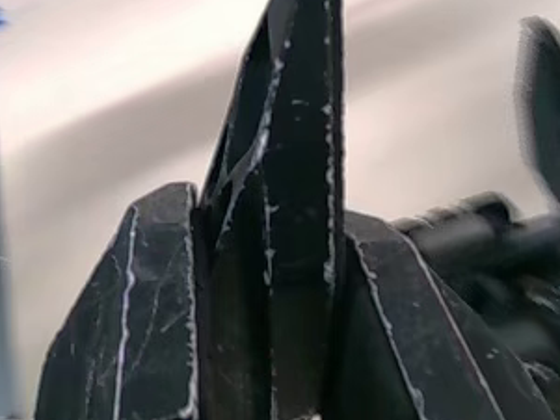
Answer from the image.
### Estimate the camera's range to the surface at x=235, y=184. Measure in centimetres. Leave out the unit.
7.4

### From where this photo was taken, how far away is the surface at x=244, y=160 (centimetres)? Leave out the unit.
7.5

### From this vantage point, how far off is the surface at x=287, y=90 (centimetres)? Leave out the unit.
6.9

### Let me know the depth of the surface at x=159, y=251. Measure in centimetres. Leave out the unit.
7.2

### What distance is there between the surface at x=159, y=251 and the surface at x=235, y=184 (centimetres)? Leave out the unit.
1.0

